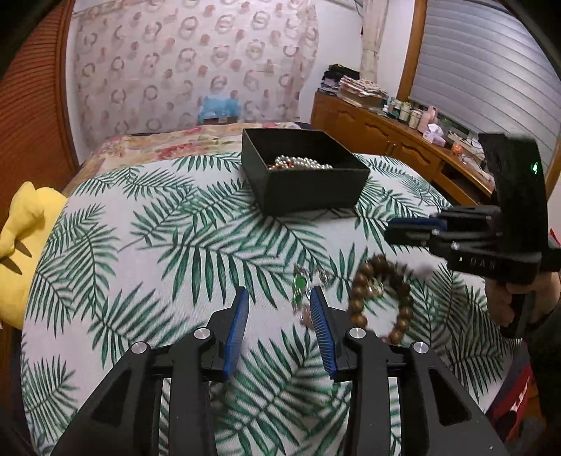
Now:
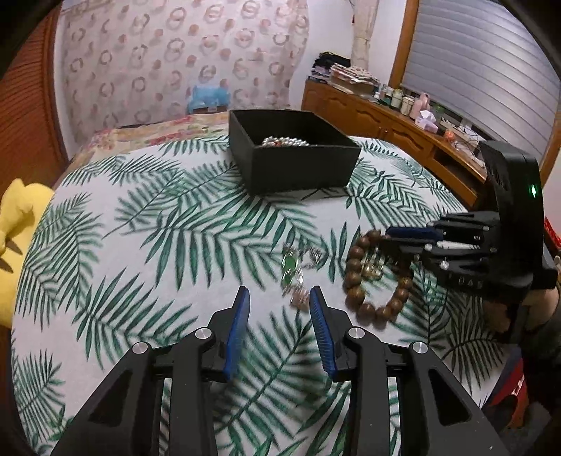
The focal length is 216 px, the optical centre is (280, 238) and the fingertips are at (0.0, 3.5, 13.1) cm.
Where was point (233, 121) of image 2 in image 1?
[246, 141]
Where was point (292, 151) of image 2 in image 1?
[304, 174]
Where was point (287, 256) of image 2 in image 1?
[298, 276]
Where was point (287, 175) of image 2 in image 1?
[299, 196]
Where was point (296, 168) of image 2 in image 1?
[308, 191]
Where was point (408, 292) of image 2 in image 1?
[411, 310]
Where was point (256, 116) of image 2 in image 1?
[268, 135]
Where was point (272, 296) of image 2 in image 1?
[284, 314]
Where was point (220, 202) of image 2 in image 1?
[234, 222]
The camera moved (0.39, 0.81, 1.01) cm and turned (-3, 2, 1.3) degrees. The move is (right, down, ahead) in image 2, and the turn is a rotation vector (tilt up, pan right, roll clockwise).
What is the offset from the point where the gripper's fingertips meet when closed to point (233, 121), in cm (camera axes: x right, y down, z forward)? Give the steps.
Match in image 1: (246, 141)
Lens distortion: too large to triangulate
Estimated depth ≈ 23.0 cm
Right of the camera ≈ -5.6 cm
Down from the camera ≈ -14.2 cm
Offset = (right, down, depth) - fingertips = (-5.6, -14.2, 23.0) - (0.0, 3.5, 13.1) = (-5.6, -17.7, 9.9) cm
Would closing now pinch that exact spot? no
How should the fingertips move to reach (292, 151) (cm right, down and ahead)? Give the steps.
Match in image 1: (304, 174)
Lens distortion: too large to triangulate
Estimated depth ≈ 19.2 cm
Right of the camera ≈ 1.1 cm
Down from the camera ≈ -8.3 cm
Offset = (right, down, depth) - fingertips = (1.1, -8.3, 19.2) - (0.0, 3.5, 13.1) = (1.1, -11.8, 6.1) cm
Would closing now pinch that exact spot? no
